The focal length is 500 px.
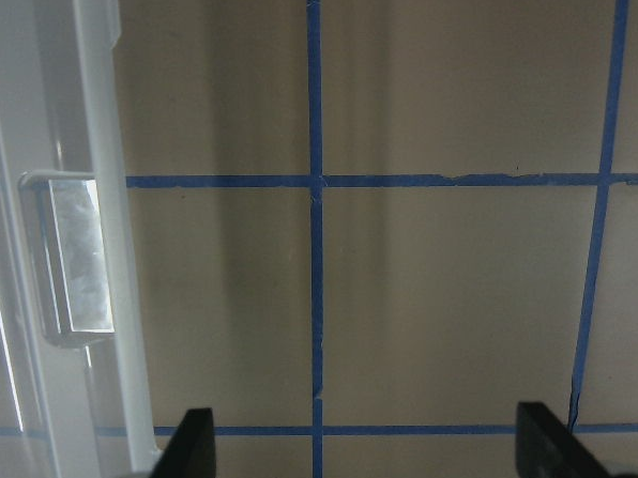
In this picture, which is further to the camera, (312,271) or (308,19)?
(312,271)

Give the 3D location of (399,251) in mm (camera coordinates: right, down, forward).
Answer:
(69, 11, 426)

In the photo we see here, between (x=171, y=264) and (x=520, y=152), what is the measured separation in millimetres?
307

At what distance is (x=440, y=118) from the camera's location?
0.396m

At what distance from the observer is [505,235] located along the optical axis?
420 mm

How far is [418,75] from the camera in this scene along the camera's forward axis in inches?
15.28

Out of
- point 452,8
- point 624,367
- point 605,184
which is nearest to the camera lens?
point 452,8

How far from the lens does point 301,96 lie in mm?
395

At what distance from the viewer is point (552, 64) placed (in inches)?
15.09

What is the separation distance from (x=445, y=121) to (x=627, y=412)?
32.7cm

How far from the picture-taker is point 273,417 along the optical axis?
47.1 centimetres

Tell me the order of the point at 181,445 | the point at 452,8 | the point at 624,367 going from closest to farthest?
the point at 181,445 → the point at 452,8 → the point at 624,367

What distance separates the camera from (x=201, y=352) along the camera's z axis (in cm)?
45.5

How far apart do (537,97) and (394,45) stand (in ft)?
0.396

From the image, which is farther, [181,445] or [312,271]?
[312,271]

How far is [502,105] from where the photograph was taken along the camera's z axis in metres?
0.392

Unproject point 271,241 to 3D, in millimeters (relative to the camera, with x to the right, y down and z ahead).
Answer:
(-41, 2, 426)

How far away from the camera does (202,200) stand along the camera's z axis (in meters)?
0.418

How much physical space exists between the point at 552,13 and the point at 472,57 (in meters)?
0.067

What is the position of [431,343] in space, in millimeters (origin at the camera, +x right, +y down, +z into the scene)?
(102, 95, 448)

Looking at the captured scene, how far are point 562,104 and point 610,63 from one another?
0.046 metres

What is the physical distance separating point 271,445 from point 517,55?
0.407m

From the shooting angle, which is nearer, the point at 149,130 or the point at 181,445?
the point at 181,445
